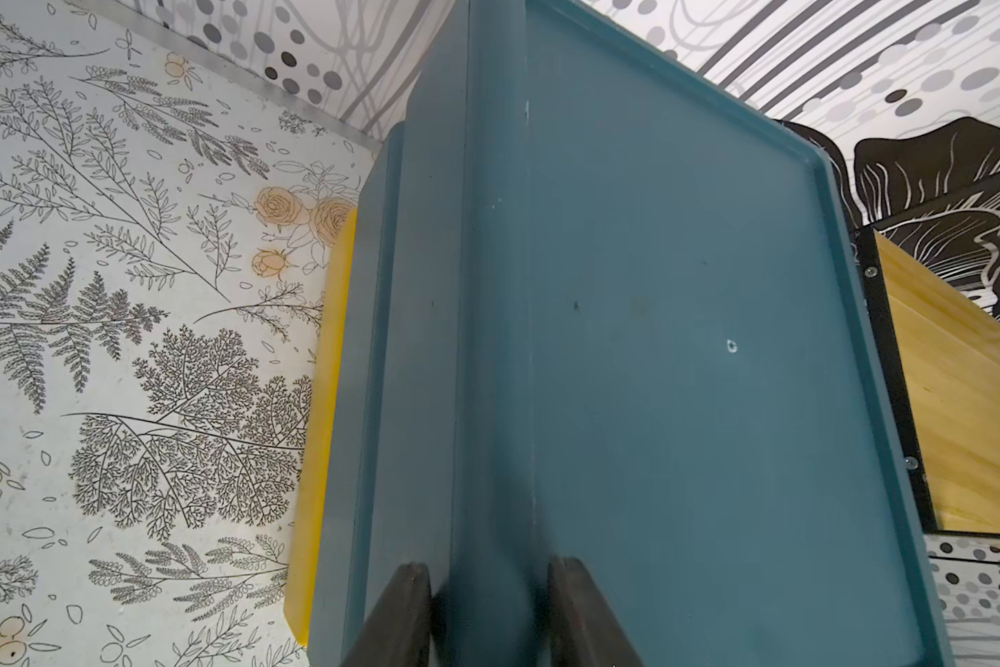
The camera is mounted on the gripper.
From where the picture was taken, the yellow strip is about 231 mm away.
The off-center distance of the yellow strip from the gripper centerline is 88 mm to the left.
